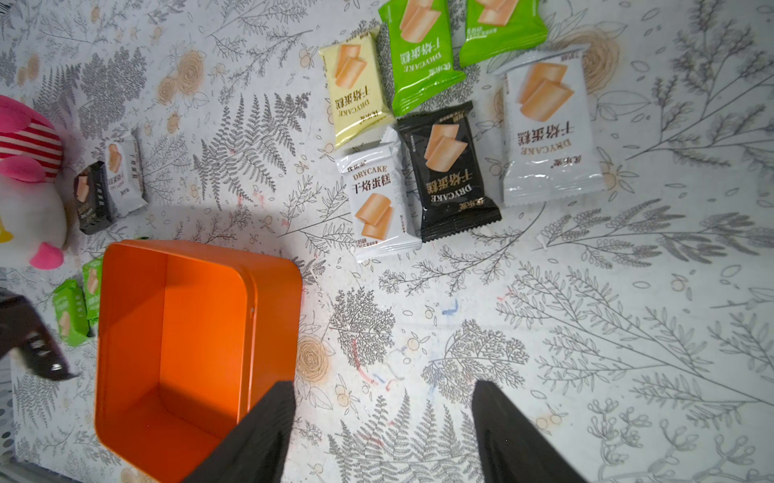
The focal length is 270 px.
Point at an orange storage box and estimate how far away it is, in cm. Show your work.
Position in the image: (200, 318)
Edges: (97, 355), (295, 371)
Size in the image = sqrt((295 - 97)^2 + (371 - 355)^2) = 199 px
Real size ≈ 19.1 cm
Distance from the camera = focal length * real size / size in the image = 270 * 19.1 / 199 = 25.9 cm
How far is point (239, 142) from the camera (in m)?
0.273
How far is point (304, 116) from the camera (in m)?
0.245
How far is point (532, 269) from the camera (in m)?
0.182
